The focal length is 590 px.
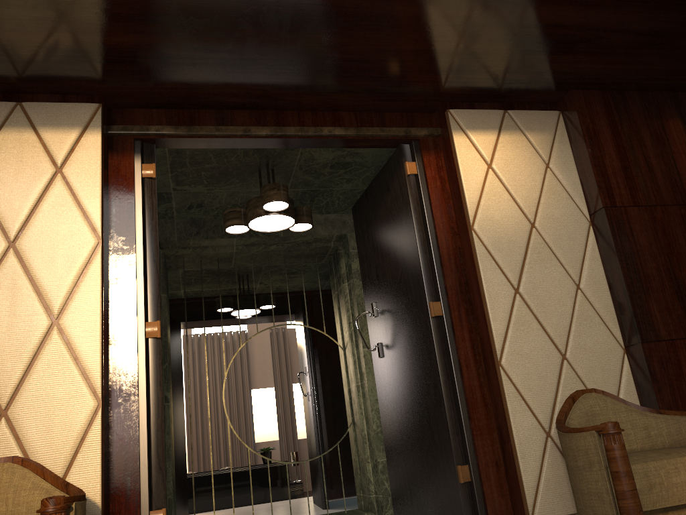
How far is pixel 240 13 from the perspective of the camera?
2.08 meters

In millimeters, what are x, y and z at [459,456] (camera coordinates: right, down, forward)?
(474, 805, 2407)

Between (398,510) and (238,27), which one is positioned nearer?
(238,27)

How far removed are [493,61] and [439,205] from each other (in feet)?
2.16

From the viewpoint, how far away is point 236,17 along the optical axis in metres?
2.09

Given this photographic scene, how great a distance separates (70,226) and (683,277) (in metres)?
2.54

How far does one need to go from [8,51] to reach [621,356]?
8.75 ft

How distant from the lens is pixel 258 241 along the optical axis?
161 inches

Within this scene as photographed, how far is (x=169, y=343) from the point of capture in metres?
3.99

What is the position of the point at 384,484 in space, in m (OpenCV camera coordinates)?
(0.26, 1.41, 3.69)

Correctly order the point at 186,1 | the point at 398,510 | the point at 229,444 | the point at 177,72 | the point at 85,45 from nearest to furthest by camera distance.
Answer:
the point at 186,1 → the point at 85,45 → the point at 177,72 → the point at 398,510 → the point at 229,444

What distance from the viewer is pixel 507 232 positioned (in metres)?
2.59

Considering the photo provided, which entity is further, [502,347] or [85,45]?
[502,347]

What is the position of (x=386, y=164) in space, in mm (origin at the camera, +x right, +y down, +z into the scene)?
(221, -467, 2991)

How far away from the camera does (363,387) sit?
3.93 metres

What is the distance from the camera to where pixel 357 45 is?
2.33 metres

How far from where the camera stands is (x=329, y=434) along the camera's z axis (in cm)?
402

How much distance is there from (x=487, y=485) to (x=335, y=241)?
7.42 feet

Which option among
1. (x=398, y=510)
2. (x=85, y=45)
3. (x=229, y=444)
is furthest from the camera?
(x=229, y=444)

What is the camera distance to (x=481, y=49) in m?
2.44

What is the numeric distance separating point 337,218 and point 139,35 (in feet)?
7.42

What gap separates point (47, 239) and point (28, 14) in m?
0.76

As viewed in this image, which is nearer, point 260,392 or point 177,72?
point 177,72
